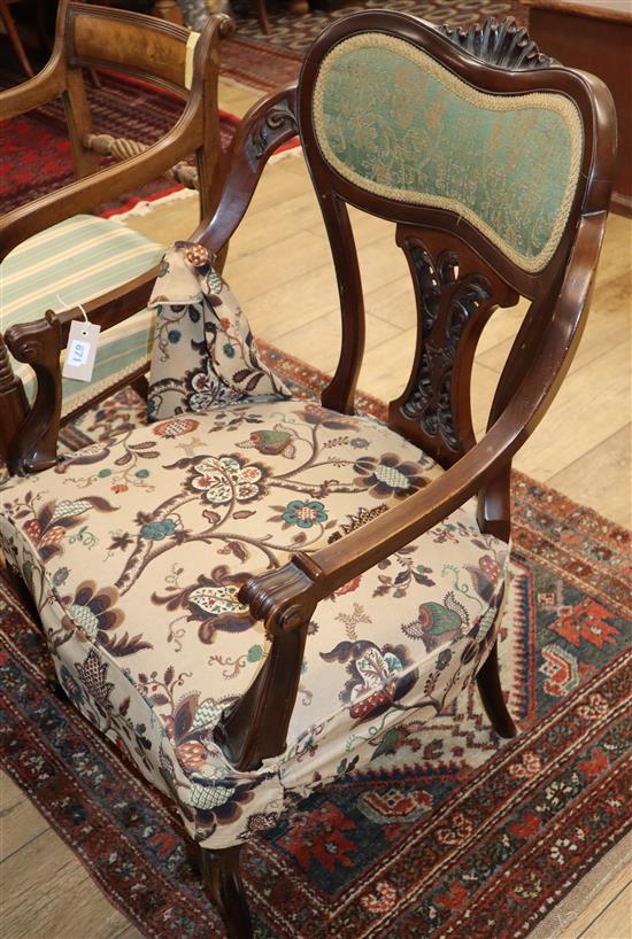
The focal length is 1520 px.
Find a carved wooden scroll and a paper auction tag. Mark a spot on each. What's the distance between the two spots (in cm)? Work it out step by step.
Carved wooden scroll: at (444, 340), depth ≈ 172.5 cm
Paper auction tag: at (81, 350), depth ≈ 181.1 cm
Gap across the image ≈ 42.4 cm
Depth gap = 181.1 - 172.5 = 8.6 cm
Total distance = sqrt(gap across the image^2 + depth gap^2) = sqrt(42.4^2 + 8.6^2) = 43.3 cm
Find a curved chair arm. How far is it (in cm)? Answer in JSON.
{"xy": [399, 525], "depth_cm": 146.5}
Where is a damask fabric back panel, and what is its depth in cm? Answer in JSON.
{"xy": [451, 142], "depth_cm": 162.3}
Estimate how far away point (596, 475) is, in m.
2.369
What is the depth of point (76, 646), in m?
1.641
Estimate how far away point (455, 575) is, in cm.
163.8
